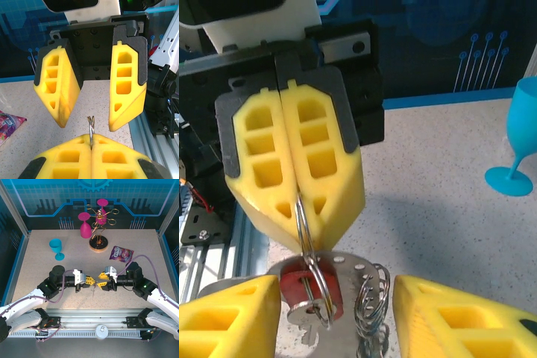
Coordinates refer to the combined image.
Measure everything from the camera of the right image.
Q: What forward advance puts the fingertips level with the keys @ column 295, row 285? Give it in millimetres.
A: About 5 mm.
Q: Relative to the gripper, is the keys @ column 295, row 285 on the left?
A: Yep.
